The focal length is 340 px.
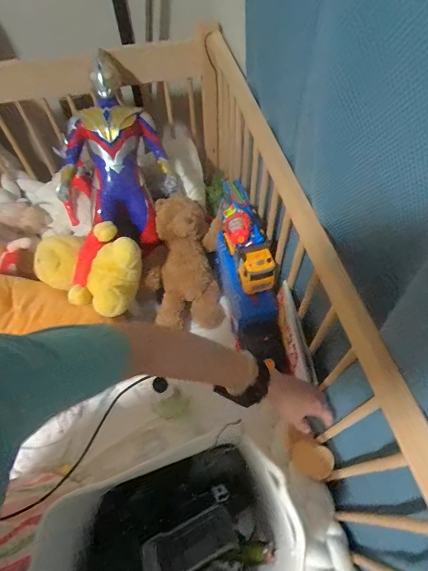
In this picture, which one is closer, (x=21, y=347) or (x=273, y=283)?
(x=21, y=347)

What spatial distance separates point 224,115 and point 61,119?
499 mm

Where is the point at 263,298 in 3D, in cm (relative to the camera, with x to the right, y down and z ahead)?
(11.1, 3.0, 77.6)

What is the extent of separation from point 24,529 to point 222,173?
104.0 cm

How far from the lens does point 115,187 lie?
0.862 meters

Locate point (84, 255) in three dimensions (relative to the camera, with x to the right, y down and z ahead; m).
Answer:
(-0.308, -0.072, 0.813)

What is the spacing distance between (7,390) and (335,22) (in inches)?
21.48

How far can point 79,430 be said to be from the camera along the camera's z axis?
2.661ft

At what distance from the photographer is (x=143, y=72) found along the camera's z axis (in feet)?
3.022

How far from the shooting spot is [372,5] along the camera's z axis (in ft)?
1.301

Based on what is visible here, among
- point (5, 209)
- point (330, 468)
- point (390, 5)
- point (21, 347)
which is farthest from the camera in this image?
point (5, 209)

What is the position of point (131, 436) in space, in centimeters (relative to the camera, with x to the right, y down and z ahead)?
(-19.6, 36.0, 81.7)

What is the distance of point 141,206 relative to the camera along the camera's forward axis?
0.900 metres

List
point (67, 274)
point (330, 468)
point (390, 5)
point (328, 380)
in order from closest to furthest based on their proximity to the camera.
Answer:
point (390, 5) → point (328, 380) → point (330, 468) → point (67, 274)

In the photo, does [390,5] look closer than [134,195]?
Yes

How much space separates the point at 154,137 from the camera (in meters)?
0.891

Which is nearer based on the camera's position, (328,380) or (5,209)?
(328,380)

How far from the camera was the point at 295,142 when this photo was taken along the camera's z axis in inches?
23.32

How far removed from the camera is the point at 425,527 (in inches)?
15.71

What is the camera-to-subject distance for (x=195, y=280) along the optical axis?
898 mm

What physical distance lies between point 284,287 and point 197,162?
1.853 feet

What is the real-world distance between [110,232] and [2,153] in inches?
19.14

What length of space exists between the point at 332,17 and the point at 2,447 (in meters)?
0.593
